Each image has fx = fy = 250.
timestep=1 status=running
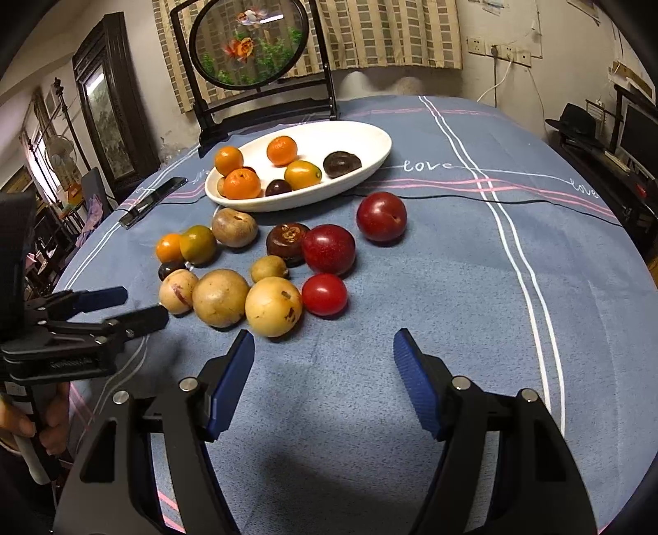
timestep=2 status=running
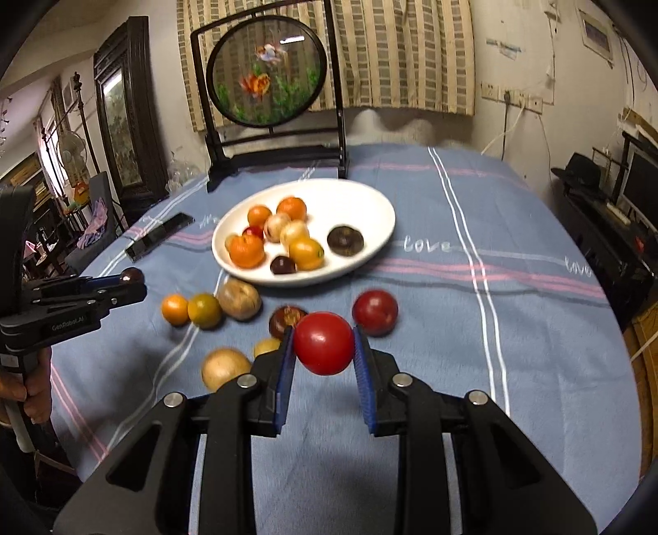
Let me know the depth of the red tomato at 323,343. 10.3 cm.
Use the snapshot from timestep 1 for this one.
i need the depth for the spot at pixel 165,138 127.3 cm.
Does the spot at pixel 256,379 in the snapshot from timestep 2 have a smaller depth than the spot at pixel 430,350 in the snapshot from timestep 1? Yes.
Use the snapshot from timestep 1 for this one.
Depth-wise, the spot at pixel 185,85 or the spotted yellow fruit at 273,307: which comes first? The spotted yellow fruit at 273,307.
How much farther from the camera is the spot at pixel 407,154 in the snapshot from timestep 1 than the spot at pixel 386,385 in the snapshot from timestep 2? 23.2 cm.
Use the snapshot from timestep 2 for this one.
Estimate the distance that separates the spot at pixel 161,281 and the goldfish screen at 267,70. 49.1 cm.
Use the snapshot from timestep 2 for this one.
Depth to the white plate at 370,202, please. 36.9 cm.
